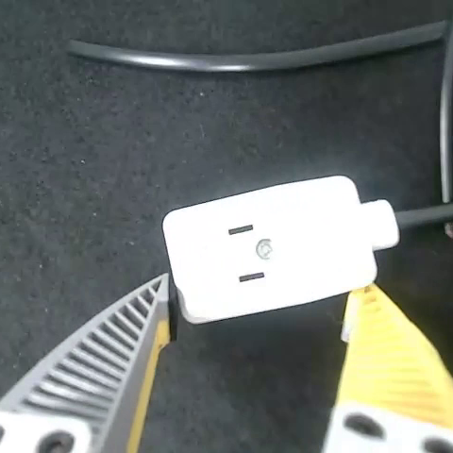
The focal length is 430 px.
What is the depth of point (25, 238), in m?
0.195
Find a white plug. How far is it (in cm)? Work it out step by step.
Pixel: (282, 245)
Endpoints: (172, 270), (395, 221)
Size in pixels = √((395 - 172)² + (270 - 221)²) = 228 px
Physical size ≈ 6.3 cm
Depth = focal length × physical size / size in pixels = 430 × 6.3 / 228 = 11.9 cm
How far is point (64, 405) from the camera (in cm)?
8.4
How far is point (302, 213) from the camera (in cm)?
11.7
